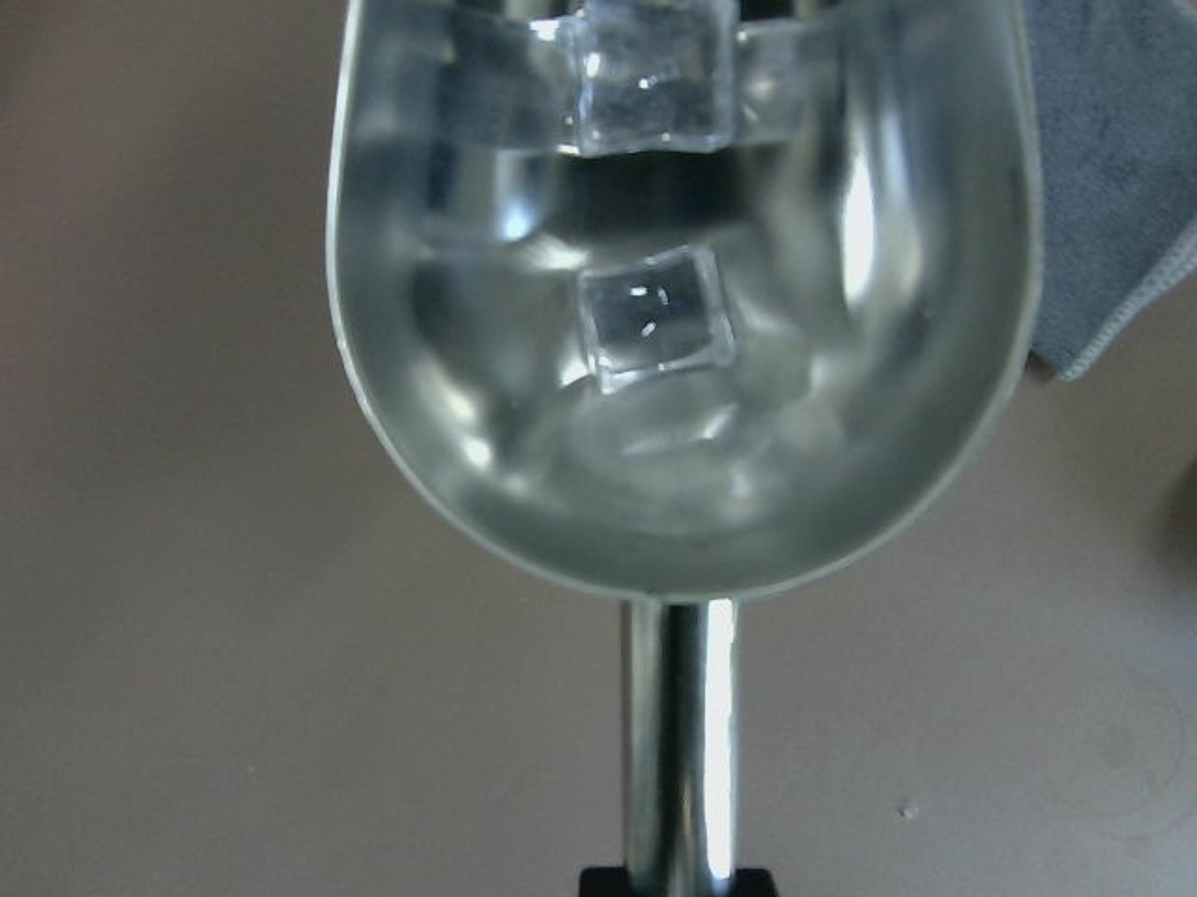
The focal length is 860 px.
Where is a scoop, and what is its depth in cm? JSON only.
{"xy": [771, 238], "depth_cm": 15.8}
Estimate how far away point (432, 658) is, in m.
0.31
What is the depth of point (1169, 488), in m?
0.32
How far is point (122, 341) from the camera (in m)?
0.29
